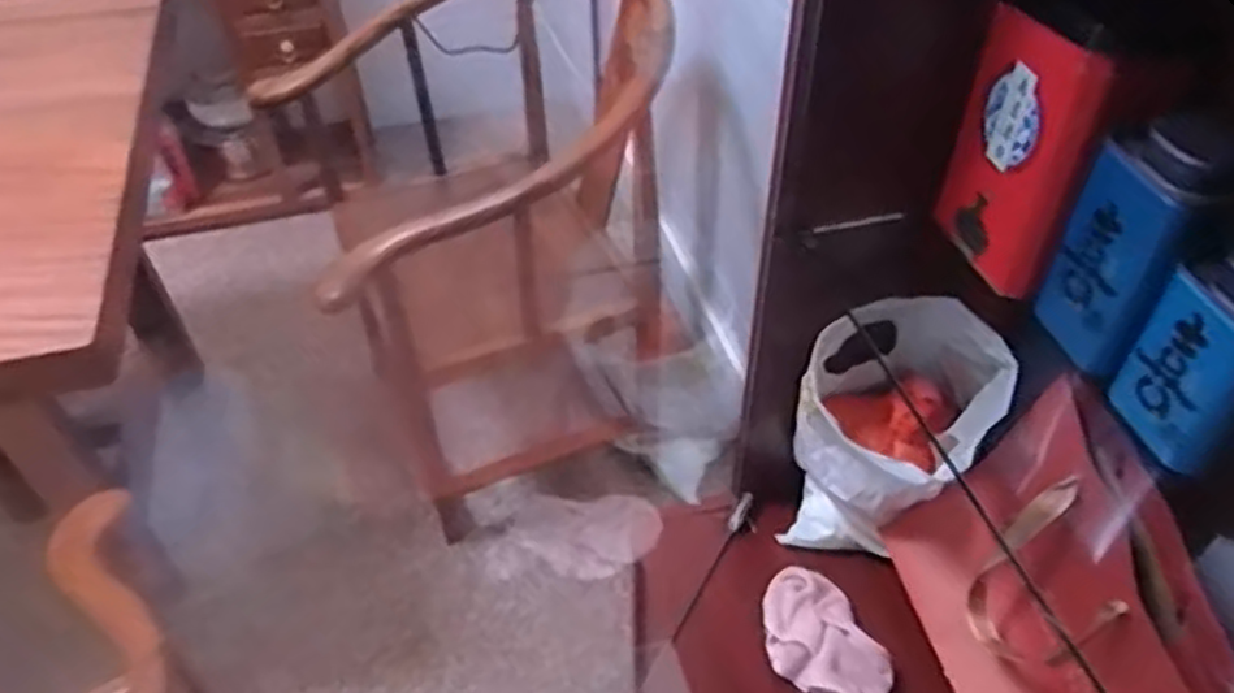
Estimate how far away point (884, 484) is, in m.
0.743
